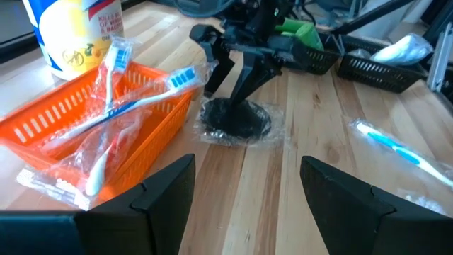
The lateral offset of the orange basket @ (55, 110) from the gripper fingertips is 175 mm left.
The approach depth from the fingertips to the orange basket is about 113 mm.
